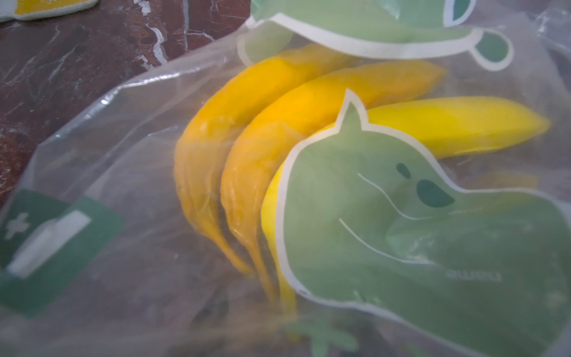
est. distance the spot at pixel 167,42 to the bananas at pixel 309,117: 21 centimetres.
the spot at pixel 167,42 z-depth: 22 centimetres.
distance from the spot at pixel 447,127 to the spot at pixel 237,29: 22 centimetres.
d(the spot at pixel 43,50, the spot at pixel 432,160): 42 centimetres.
